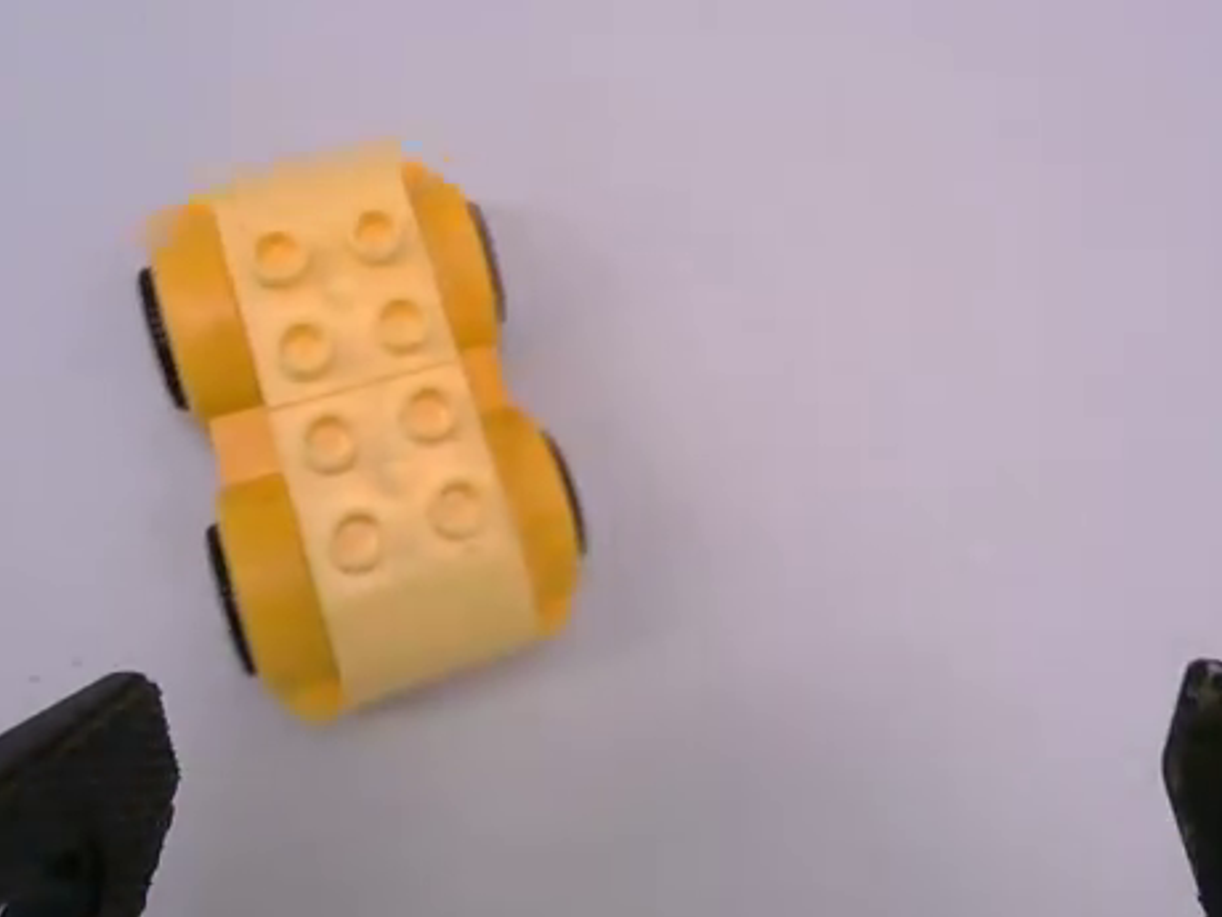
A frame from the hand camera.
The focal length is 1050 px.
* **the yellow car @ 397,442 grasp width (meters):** 0.050
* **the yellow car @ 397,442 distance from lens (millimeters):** 166
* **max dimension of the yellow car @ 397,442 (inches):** 3.5
